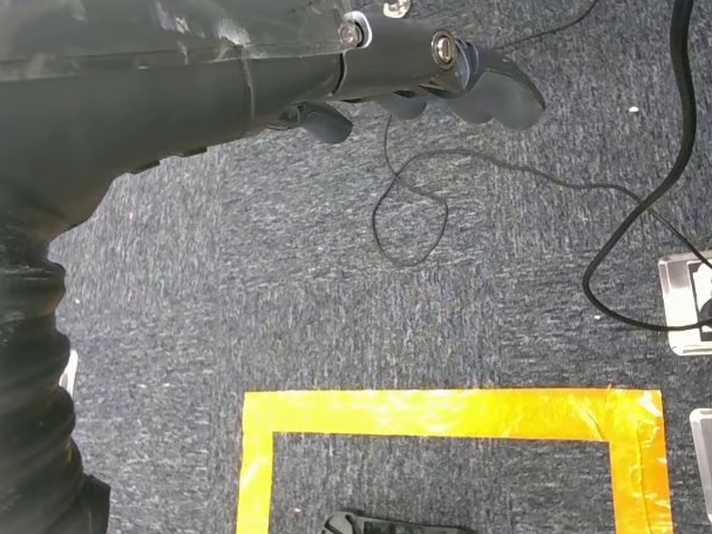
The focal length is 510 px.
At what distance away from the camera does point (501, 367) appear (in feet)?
1.92

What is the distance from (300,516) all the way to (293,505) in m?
0.02

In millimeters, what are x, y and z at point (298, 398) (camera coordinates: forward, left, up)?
(720, 78, -183)

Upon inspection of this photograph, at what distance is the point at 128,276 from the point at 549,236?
73.2 cm

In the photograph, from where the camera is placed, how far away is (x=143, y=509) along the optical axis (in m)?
0.82

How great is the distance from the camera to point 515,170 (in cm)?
62.2

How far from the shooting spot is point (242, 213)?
84.2cm

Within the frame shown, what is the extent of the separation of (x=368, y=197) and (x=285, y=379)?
0.28 m

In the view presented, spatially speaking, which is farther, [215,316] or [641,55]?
[215,316]

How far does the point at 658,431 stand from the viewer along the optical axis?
49.2cm

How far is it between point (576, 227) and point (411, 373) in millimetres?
272

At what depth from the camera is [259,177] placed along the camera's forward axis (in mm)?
838

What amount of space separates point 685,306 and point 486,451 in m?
0.27

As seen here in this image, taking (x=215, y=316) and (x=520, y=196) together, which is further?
(x=215, y=316)

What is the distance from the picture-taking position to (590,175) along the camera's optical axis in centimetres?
57.5

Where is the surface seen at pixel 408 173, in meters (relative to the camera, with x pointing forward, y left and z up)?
(0.699, -0.075, 0.131)

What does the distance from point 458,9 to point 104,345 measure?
81.1cm

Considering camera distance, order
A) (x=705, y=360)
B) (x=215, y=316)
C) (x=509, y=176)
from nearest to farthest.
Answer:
(x=705, y=360) < (x=509, y=176) < (x=215, y=316)

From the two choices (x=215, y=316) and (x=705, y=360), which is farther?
(x=215, y=316)

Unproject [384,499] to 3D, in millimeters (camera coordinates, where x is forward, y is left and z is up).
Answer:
(628, -36, -287)

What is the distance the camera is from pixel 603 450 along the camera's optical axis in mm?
515

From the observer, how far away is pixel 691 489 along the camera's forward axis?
0.47 m

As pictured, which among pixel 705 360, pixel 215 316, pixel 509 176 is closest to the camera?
pixel 705 360
